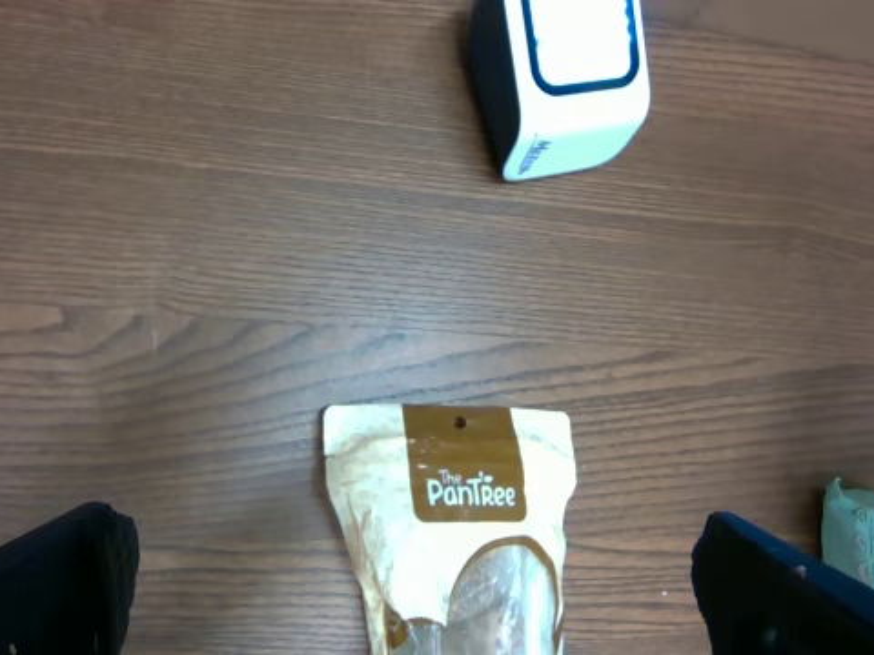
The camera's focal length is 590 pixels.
1. How far is the green packet at (871, 530) from my fingertips in mm? Answer in JSON.
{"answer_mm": 410}
2. Is the brown PanTree snack pouch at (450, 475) positioned less than 100 mm from the arm's fingertips? Answer in JSON.
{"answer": false}
